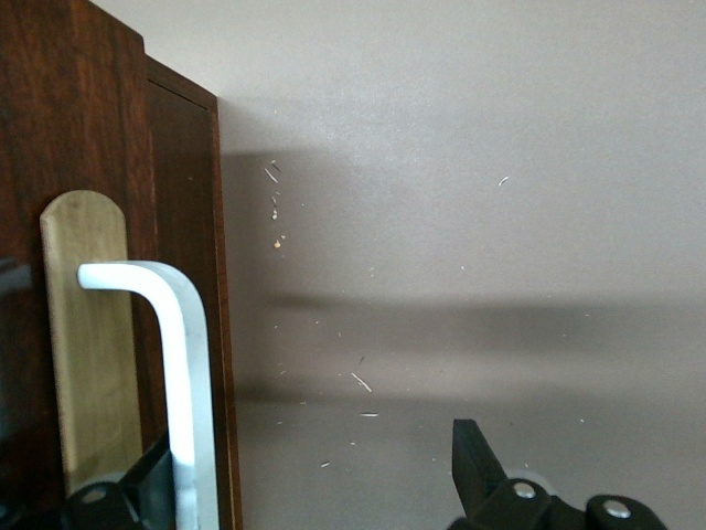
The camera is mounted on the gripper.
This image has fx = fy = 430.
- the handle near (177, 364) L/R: left
